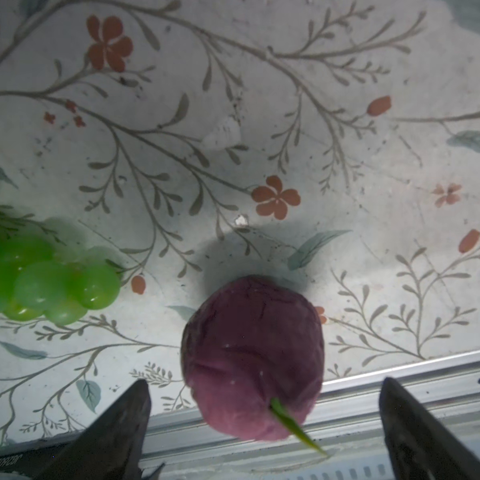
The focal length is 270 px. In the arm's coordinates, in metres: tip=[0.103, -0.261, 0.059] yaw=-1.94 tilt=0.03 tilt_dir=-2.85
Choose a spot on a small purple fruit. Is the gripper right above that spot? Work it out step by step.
Small purple fruit: pixel (252, 358)
Where the gripper would land: (262, 391)
Offset right in the picture ~ -0.003 m
Offset up in the picture ~ 0.016 m
Picture right, in the arm's axes = (cos(yaw), sin(yaw)) = (cos(-1.94), sin(-1.94)) = (-0.361, -0.933)
Picture up, in the arm's axes = (-sin(yaw), cos(yaw)) = (0.933, -0.361)
Move = offset right * picture right + offset up * picture up = -0.003 * (-0.361, -0.933) + 0.016 * (0.933, -0.361) = (0.016, -0.003) m
Target = tip + move = (0.103, -0.261) + (0.016, -0.003) = (0.119, -0.264) m
Length of the move = sqrt(0.016**2 + (-0.003)**2) = 0.016 m
Lined up (within 0.02 m)? 0.016 < 0.02, so yes
